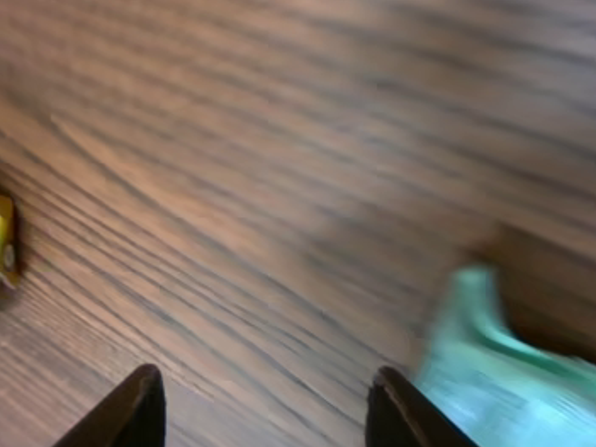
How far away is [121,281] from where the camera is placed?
17.5 cm

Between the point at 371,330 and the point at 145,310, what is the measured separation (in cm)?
7.1

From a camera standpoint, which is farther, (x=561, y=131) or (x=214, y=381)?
(x=214, y=381)

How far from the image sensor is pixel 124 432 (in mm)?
72

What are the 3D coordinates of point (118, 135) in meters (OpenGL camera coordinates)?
(-0.055, 0.027, -0.163)

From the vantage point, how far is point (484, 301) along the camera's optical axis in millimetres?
144

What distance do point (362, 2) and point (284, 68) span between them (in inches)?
1.02

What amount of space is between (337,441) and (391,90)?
0.335 ft

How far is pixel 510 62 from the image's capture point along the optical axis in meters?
0.132

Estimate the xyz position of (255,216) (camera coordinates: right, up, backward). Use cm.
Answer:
(-1.2, 0.2, -15.8)

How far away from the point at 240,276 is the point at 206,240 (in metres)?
0.015

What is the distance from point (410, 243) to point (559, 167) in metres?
0.040

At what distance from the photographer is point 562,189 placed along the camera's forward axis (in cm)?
13.6

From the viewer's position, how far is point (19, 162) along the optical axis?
175mm

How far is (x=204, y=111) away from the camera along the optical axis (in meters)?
0.154

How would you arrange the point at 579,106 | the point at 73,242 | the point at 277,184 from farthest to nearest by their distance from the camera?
the point at 73,242 > the point at 277,184 > the point at 579,106

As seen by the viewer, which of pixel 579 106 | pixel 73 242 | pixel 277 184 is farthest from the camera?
pixel 73 242

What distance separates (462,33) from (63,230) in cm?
13.3

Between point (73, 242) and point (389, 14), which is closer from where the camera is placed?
point (389, 14)

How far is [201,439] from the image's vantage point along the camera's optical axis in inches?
7.07

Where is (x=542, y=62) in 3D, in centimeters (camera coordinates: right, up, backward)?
(5.7, 3.8, -13.0)

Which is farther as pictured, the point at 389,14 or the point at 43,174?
the point at 43,174

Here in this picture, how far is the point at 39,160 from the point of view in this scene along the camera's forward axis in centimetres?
17.3
